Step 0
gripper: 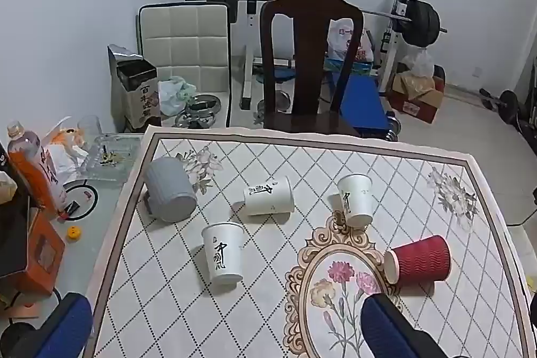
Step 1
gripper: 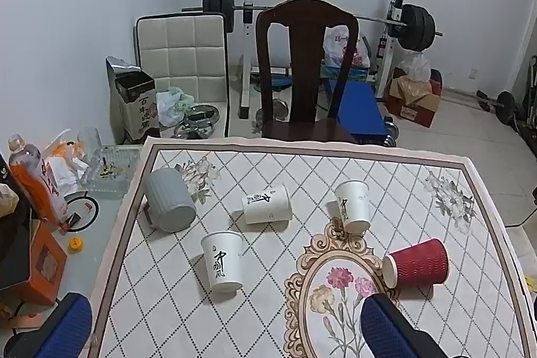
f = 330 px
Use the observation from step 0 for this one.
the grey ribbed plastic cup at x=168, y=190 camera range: 596 mm
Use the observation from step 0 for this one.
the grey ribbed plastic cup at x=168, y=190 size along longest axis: 130 mm
